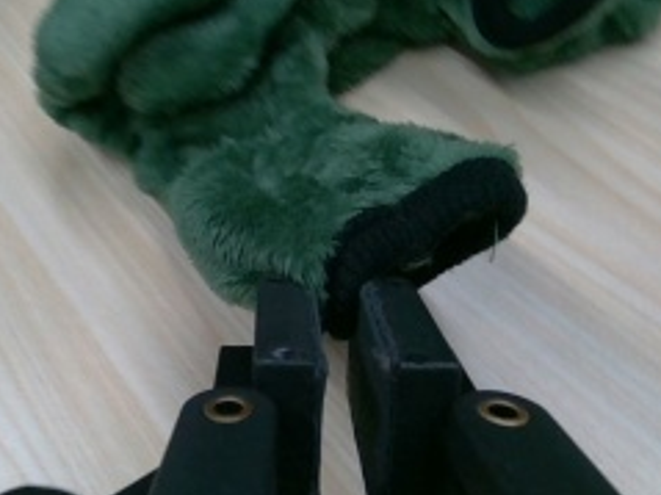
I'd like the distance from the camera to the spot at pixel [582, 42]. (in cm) approximately 21.4 cm
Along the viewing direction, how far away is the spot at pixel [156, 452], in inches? approximately 5.7 in
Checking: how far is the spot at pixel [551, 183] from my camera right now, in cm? approximately 18.9 cm
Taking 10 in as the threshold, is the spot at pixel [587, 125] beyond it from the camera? no
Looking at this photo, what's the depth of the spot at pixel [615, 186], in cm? approximately 18.8 cm
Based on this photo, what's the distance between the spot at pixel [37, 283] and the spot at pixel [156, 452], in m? approximately 0.066 m
